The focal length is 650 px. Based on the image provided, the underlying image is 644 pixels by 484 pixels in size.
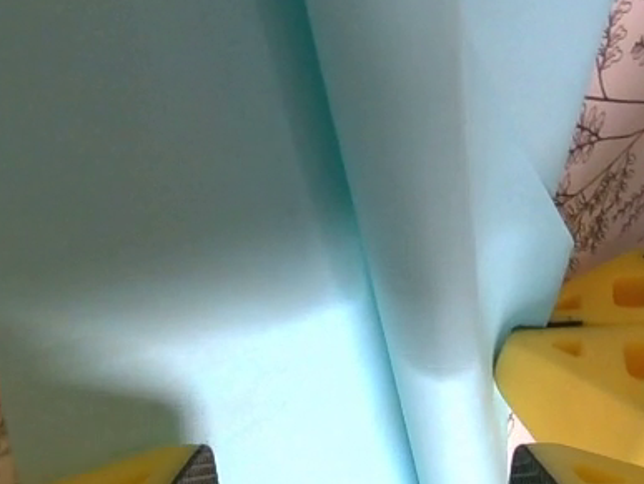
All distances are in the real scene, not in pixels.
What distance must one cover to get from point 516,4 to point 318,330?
5.8 cm

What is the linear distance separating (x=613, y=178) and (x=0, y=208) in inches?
4.71

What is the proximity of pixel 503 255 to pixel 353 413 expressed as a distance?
0.039 meters

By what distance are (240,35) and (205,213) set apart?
0.022m

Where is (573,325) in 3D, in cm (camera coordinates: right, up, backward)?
(5.1, -1.7, -12.9)

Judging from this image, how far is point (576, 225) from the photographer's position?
0.450 ft

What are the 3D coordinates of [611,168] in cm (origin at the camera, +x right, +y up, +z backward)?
(6.2, 1.6, -13.5)

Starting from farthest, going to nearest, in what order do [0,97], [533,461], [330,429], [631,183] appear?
[631,183]
[330,429]
[533,461]
[0,97]

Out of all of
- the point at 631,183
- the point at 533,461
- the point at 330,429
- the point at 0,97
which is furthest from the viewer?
the point at 631,183

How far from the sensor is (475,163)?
0.334 ft

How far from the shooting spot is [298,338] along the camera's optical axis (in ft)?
0.330

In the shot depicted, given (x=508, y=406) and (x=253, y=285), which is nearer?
(x=253, y=285)

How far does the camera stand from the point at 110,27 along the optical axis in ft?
0.213

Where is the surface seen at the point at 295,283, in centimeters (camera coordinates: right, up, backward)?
(-0.4, -0.6, -9.5)

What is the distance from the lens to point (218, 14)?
0.232 ft

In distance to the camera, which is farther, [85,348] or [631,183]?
[631,183]

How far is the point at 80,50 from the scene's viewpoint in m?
0.064

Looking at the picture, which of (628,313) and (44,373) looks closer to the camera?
(44,373)

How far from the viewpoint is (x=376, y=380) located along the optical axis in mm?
115

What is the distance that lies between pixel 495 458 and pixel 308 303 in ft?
0.203

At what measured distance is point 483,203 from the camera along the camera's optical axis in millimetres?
107

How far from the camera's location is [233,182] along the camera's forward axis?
0.267 ft

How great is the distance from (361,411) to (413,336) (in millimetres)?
24
